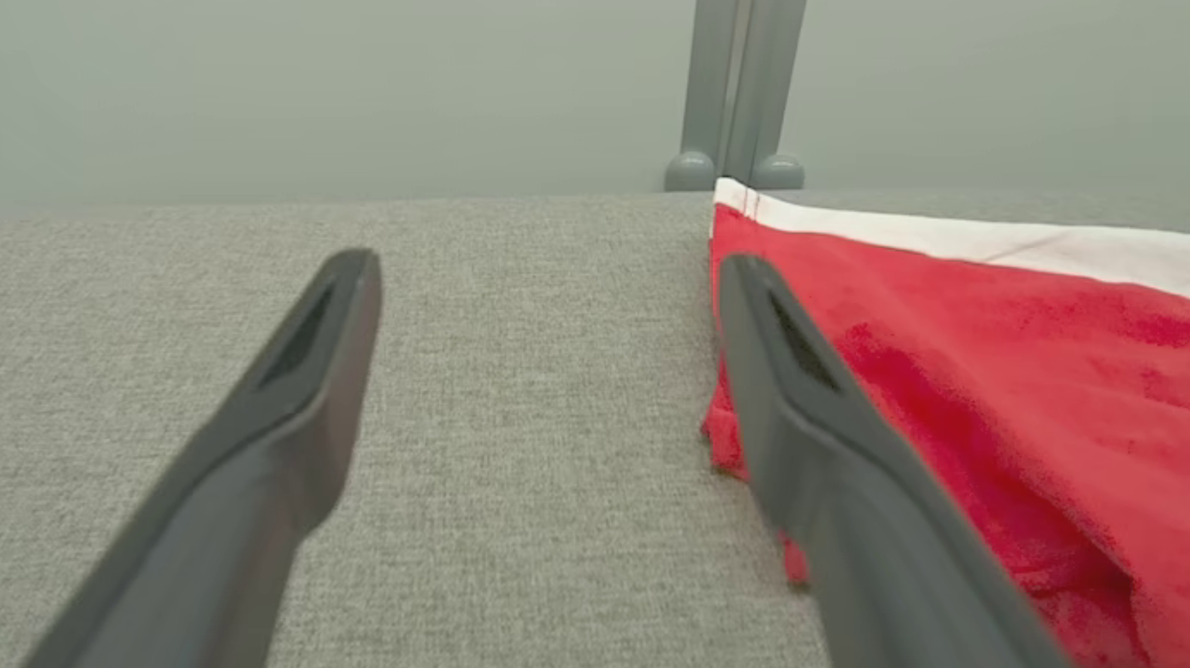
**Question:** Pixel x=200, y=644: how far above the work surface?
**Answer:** 104 mm

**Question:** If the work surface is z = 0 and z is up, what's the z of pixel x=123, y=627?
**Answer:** 107 mm

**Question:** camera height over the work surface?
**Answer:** 161 mm

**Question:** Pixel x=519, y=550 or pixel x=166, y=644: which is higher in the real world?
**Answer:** pixel x=166, y=644

